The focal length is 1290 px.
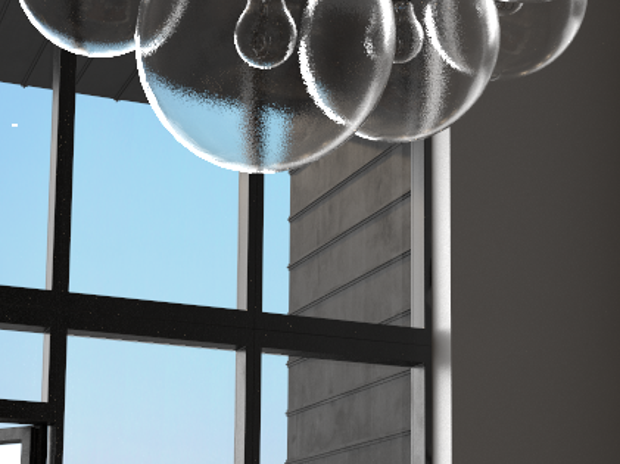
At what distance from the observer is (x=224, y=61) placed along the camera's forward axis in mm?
1132

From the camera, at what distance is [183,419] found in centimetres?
541

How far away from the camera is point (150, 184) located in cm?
564

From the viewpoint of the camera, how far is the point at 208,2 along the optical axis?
44.6 inches

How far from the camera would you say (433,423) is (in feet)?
18.9

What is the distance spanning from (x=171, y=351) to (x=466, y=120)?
5.63 feet

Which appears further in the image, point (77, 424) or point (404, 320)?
point (404, 320)

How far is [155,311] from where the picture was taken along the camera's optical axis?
538 centimetres

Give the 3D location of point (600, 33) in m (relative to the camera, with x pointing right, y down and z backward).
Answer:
(1.34, -0.90, -6.51)

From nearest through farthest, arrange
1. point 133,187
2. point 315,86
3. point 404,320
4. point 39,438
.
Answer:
point 315,86 < point 39,438 < point 133,187 < point 404,320

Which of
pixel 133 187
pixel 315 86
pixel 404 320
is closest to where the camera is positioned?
pixel 315 86

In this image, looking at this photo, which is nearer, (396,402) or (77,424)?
(77,424)

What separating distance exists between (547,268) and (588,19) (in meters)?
1.25

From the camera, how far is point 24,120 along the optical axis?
5.48 m

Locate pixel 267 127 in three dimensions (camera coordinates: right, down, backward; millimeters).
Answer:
(-39, -89, -1158)

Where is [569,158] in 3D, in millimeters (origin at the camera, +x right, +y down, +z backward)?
(1176, -316, -6249)

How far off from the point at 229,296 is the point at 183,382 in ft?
1.45

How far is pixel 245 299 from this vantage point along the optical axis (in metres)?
5.59

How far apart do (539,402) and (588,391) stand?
0.26 meters

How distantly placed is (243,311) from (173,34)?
4.43 m

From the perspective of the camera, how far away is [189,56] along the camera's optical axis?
45.0 inches

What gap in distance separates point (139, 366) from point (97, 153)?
0.93m

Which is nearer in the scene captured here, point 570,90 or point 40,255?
point 40,255
